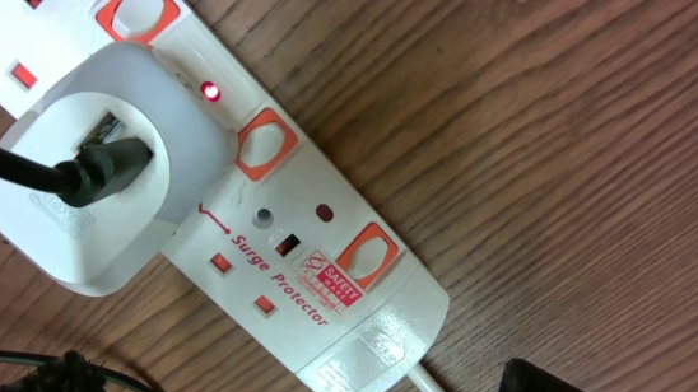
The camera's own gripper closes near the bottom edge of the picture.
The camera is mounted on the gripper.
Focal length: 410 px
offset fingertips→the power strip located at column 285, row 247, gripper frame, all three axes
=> left by 5 mm / up by 5 mm / forward by 57 mm
